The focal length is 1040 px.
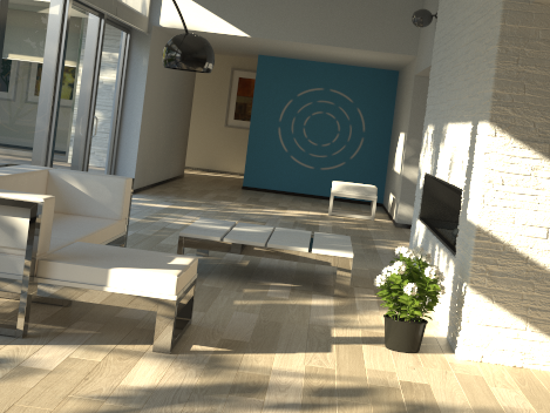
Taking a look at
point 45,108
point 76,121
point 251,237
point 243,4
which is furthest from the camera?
point 243,4

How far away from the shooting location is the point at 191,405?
418 centimetres

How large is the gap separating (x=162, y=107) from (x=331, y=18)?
10.2 ft

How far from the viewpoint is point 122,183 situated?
6.94 metres

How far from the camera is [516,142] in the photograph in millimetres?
5571

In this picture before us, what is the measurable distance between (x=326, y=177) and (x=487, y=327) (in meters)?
11.2

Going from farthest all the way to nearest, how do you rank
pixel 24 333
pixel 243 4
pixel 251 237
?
pixel 243 4 > pixel 251 237 > pixel 24 333

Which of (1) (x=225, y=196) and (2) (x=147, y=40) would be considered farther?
(1) (x=225, y=196)

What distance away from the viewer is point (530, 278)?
18.5 ft

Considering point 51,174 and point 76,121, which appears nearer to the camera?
point 51,174

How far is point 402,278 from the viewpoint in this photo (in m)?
5.68

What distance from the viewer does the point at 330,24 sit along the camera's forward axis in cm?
1321

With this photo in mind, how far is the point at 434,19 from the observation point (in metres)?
11.3

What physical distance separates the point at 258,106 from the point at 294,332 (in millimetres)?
11158

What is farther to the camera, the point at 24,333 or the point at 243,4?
the point at 243,4

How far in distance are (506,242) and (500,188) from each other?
291 millimetres

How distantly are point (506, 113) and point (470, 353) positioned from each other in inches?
51.4

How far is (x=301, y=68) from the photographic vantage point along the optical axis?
1667 cm

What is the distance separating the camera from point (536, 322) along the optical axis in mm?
5648

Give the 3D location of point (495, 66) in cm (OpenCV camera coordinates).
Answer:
(118, -75, 556)

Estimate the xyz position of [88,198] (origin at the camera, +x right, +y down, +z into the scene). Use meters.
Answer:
(-1.25, -0.05, 6.96)

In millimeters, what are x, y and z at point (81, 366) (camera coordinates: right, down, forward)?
(-837, 688, 4553)

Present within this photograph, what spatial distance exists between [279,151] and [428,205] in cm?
811
